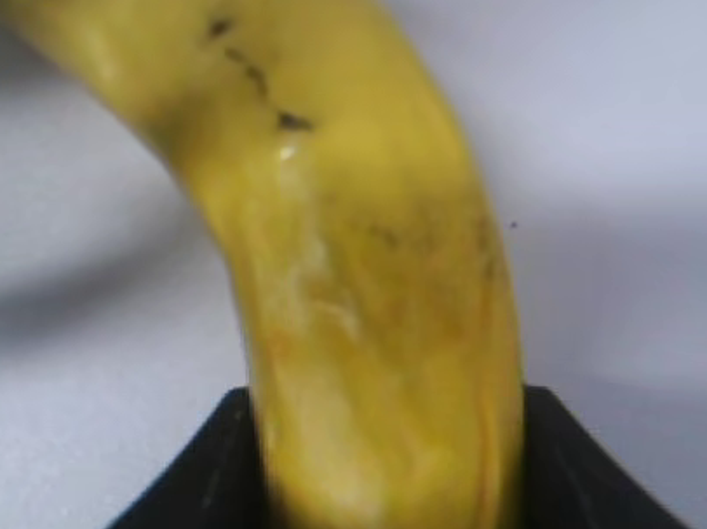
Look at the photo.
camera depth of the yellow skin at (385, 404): 9 centimetres.
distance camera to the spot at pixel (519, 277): 14 centimetres.
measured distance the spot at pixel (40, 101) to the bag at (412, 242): Not in the image.
